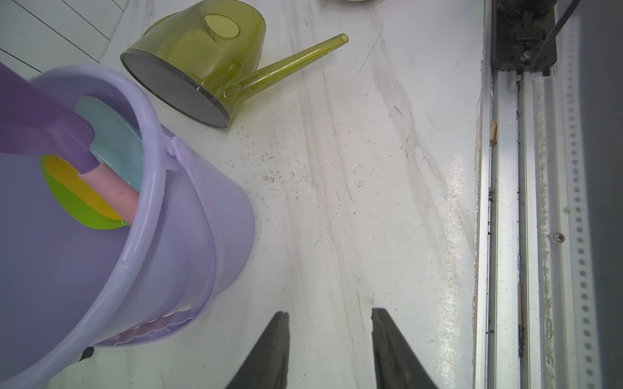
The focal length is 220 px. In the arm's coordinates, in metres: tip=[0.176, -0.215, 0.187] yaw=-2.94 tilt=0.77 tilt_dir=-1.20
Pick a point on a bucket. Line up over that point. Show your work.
Bucket: pixel (85, 285)
Where the gripper would land: (347, 283)
Offset right in the picture: about -0.254 m
Offset up in the picture: about 0.004 m
Picture right, in the arm's axes = (cos(yaw), sin(yaw)) = (cos(-2.94), sin(-2.94)) = (-0.980, -0.200)
Picture up, in the arm's axes = (-sin(yaw), cos(yaw)) = (0.200, -0.980)
Move = offset right * picture right + offset up * picture up = -0.254 * (-0.980, -0.200) + 0.004 * (0.200, -0.980) = (0.250, 0.047) m
New position = tip + move = (0.176, -0.215) + (0.250, 0.047) = (0.426, -0.168) m
Length of the move = sqrt(0.250^2 + 0.047^2) = 0.254 m
Lined up to begin with (within 0.02 m)? 0.254 >= 0.02, so no
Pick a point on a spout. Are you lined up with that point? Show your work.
Spout: pixel (275, 72)
Where the gripper would land: (347, 283)
Offset right in the picture: about -0.076 m
Offset up in the picture: about 0.238 m
Picture right, in the arm's axes = (cos(yaw), sin(yaw)) = (cos(-2.94), sin(-2.94)) = (-0.980, -0.200)
Picture up, in the arm's axes = (-sin(yaw), cos(yaw)) = (0.200, -0.980)
Move = offset right * picture right + offset up * picture up = -0.076 * (-0.980, -0.200) + 0.238 * (0.200, -0.980) = (0.122, -0.218) m
New position = tip + move = (0.176, -0.215) + (0.122, -0.218) = (0.298, -0.433) m
Length of the move = sqrt(0.122^2 + (-0.218)^2) = 0.250 m
Lined up (within 0.02 m)? 0.250 >= 0.02, so no
